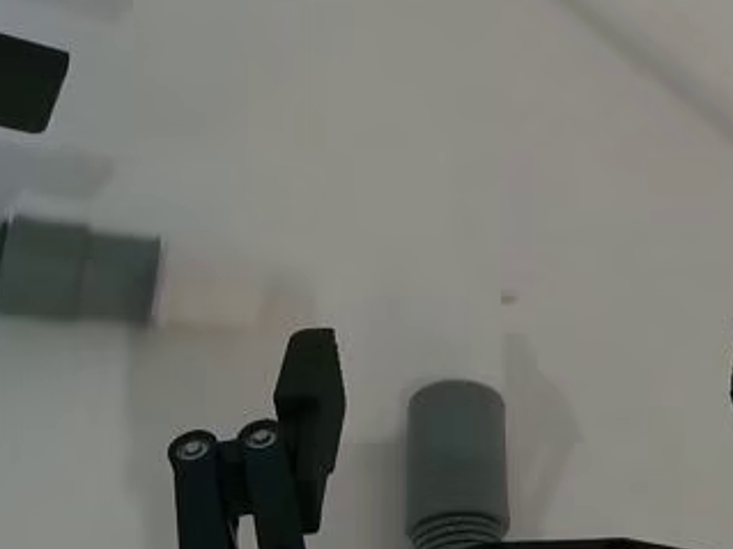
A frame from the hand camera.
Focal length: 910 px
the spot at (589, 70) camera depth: 40 centimeters
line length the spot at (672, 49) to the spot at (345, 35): 14 centimeters
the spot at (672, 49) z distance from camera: 39 centimeters
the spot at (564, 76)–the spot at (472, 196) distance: 9 centimeters
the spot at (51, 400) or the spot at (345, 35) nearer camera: the spot at (51, 400)
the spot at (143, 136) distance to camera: 34 centimeters
